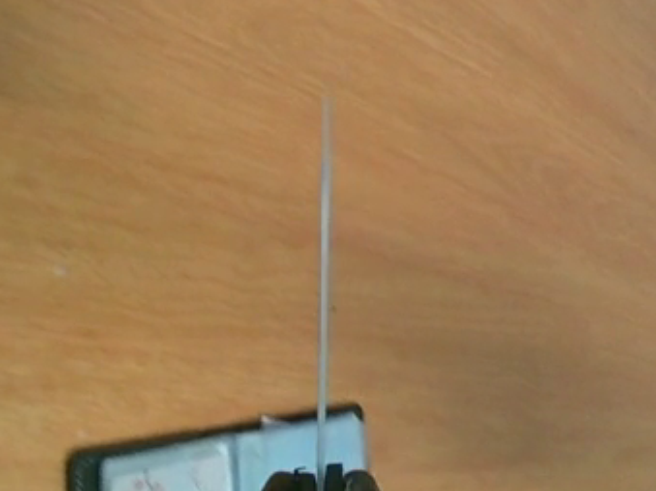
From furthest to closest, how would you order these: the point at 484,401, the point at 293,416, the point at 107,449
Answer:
the point at 484,401, the point at 293,416, the point at 107,449

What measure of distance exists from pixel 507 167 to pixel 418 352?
0.17 meters

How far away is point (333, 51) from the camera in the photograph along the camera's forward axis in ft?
1.33

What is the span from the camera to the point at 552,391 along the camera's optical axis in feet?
1.70

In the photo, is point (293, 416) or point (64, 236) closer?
point (64, 236)

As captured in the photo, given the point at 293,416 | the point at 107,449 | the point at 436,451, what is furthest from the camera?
the point at 436,451

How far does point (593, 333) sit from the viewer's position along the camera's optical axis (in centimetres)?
57.3

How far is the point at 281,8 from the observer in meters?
0.38

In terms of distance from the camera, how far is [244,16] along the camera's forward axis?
36.3 cm

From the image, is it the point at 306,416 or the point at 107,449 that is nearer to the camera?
the point at 107,449

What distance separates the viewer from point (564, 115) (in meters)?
0.59

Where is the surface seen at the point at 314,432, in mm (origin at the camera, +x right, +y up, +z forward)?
(-6, -84, 343)

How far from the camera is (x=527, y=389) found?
49.6 centimetres

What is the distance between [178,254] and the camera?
31.6 cm

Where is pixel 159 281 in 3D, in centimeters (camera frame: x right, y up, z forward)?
(-6.9, -1.5, 30.8)

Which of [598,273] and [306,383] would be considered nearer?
[306,383]

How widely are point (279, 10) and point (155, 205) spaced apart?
13.2cm

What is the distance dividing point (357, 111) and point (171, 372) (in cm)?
18.2

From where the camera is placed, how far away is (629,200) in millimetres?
660

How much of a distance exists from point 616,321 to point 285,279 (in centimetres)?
35.6

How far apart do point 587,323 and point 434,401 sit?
200 mm

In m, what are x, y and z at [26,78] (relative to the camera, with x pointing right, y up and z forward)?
(-0.112, 0.062, 0.278)

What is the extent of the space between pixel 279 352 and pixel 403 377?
9.0 cm
